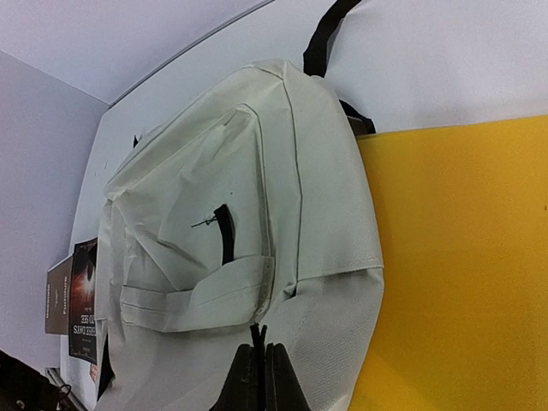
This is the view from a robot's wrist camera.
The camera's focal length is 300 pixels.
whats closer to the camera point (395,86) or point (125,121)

point (395,86)

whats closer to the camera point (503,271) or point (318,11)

point (503,271)

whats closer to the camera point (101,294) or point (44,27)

point (101,294)

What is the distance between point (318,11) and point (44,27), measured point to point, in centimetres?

around 59.2 cm

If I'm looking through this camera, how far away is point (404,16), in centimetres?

around 24.0 cm

